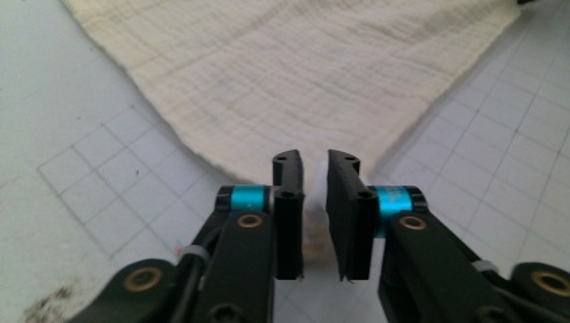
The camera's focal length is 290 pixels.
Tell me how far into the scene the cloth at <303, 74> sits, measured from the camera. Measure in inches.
~7.7 in

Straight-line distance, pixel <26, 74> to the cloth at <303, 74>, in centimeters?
~18.6 cm

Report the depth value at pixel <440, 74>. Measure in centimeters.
~19.6 cm

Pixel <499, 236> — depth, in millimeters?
~140 mm

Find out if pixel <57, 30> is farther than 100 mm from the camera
yes

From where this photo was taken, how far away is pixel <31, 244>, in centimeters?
~13.5 cm

